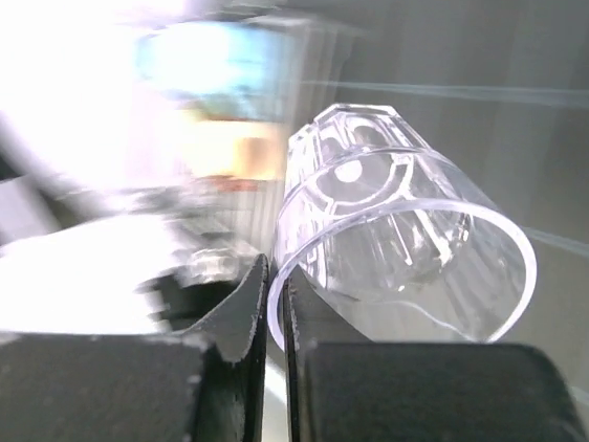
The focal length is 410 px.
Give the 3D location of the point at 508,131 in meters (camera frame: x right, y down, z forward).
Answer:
(0.185, -0.077, 0.355)

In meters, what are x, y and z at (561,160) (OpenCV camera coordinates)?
(0.210, -0.048, 0.325)

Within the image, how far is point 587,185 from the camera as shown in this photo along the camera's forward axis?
1.023 feet

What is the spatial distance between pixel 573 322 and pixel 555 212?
0.086 m

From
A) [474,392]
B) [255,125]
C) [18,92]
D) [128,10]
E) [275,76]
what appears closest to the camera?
[474,392]

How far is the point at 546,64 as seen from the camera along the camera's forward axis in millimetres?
330

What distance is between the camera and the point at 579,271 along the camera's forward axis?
1.044 ft

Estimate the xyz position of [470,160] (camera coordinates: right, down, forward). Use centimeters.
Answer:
(16.3, -5.6, 38.3)

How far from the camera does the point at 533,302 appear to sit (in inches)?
13.54

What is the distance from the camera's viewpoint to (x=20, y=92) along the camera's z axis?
680 millimetres

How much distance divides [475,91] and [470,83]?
0.034 feet

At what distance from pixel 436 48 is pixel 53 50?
0.642 metres

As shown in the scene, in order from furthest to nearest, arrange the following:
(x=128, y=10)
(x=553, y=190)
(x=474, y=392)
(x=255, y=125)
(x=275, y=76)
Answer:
(x=128, y=10) → (x=275, y=76) → (x=255, y=125) → (x=553, y=190) → (x=474, y=392)

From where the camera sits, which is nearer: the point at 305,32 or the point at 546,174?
the point at 546,174

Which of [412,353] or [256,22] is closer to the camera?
[412,353]

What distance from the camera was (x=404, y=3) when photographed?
0.433 metres

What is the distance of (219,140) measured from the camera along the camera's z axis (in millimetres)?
481

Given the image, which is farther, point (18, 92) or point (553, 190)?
point (18, 92)

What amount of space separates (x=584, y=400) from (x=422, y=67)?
43.6cm

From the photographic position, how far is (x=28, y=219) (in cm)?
31.2

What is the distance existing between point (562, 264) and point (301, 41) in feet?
1.260

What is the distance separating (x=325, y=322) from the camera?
0.278 feet

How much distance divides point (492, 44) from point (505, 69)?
0.028m
